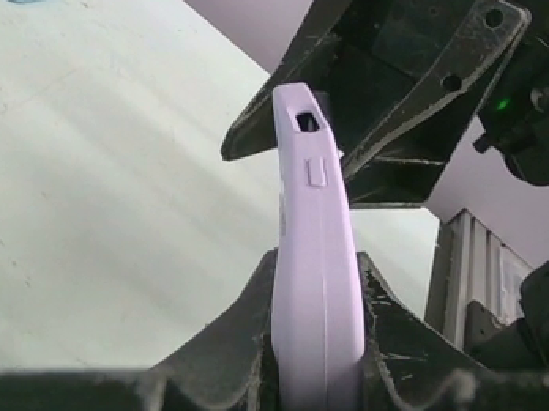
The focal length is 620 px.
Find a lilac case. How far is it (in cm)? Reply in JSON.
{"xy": [316, 273], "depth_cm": 9.9}
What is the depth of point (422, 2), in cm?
28.3
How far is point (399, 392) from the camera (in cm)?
7.3
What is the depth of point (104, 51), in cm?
58.5
